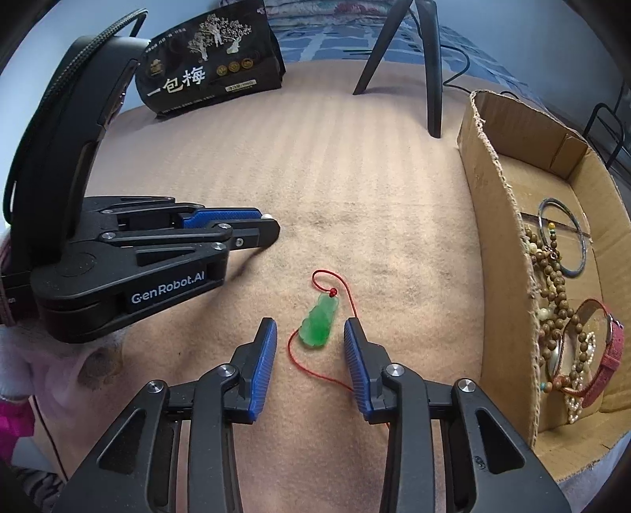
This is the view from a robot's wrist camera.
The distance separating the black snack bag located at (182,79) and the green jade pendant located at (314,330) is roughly 39.0 centimeters.
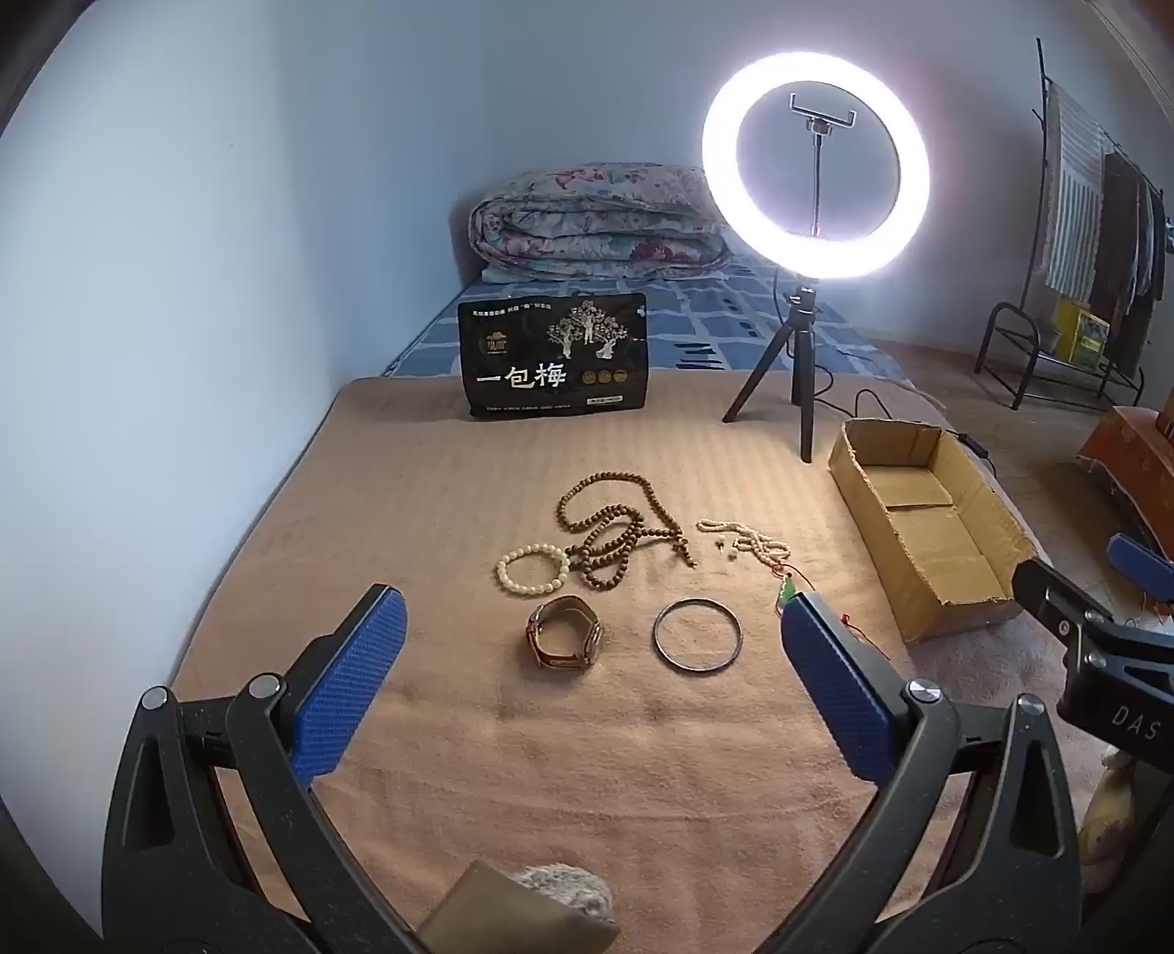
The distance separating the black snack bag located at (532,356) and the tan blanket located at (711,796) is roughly 50.2 centimeters.
